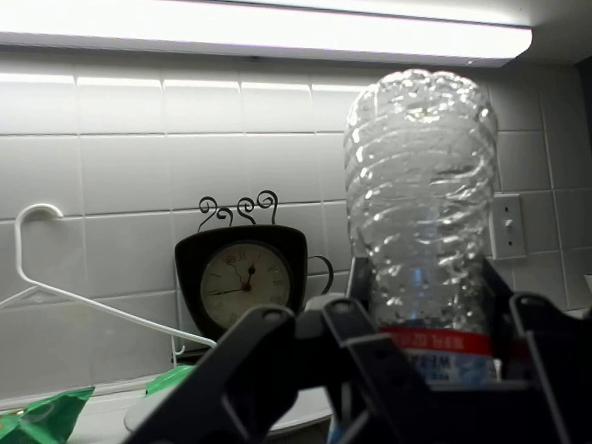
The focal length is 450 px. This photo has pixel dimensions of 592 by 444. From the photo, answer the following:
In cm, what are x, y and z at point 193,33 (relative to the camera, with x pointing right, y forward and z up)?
(-14.5, 66.5, 26.9)

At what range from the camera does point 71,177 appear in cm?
65.5

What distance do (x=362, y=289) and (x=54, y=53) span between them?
0.698 meters

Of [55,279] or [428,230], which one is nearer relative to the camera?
[428,230]

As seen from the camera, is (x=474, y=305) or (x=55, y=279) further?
(x=55, y=279)

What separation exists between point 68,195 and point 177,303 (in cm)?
21.0

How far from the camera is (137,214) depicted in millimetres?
668

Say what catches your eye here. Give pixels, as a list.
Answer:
- clear bottle (422,179)

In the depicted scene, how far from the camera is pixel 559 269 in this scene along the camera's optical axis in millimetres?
856

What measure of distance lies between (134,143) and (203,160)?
0.098 m

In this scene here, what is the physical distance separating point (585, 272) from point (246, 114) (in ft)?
2.407

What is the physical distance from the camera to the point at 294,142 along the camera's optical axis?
74.5 cm

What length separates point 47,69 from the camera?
671 mm

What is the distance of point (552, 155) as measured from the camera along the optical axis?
892 millimetres

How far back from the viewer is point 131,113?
0.688m

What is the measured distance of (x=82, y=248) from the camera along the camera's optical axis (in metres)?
0.646

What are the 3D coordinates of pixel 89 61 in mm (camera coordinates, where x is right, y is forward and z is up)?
(-296, 686, 232)

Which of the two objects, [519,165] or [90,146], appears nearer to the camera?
[90,146]
